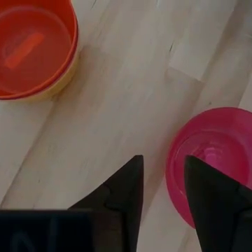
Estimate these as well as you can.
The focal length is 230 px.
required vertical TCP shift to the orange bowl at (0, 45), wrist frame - up by 5.7cm
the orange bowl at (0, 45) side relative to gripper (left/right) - left
